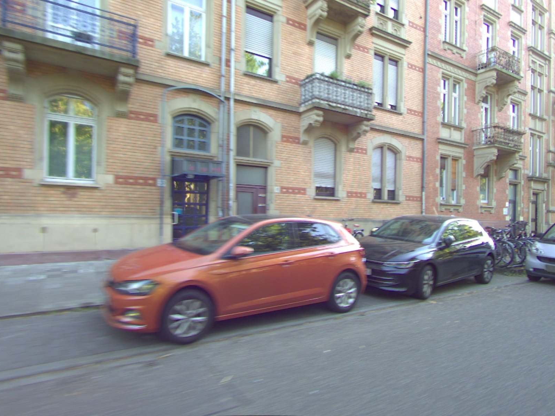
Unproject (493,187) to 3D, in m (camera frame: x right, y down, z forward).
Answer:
(11.64, -1.10, 19.08)

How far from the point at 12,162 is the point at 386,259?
8.17m

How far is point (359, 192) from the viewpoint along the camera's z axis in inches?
527

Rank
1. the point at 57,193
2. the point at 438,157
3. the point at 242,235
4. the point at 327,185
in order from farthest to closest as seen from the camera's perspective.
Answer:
the point at 438,157 → the point at 327,185 → the point at 57,193 → the point at 242,235

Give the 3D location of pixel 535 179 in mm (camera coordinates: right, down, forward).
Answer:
(15659, -1698, 21595)

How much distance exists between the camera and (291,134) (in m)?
11.6

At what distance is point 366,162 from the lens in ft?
44.8

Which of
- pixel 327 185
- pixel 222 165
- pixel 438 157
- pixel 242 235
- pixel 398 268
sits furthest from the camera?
pixel 438 157

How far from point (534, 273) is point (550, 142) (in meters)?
19.4

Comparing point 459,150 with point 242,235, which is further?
point 459,150

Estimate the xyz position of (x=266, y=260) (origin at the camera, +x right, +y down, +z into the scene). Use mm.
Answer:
(-147, 664, 4457)

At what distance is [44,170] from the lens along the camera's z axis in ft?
26.7

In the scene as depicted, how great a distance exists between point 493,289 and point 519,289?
579mm

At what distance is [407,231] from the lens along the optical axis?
7.23m

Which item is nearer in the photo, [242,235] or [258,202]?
[242,235]

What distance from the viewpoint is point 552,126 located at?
22.8 m

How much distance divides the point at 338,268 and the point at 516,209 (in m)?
19.8

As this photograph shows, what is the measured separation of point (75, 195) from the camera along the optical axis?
26.5 feet

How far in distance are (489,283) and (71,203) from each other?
386 inches

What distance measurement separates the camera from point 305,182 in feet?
39.1

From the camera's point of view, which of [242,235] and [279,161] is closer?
[242,235]

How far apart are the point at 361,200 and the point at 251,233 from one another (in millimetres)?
9586

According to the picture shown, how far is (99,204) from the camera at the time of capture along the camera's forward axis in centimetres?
836
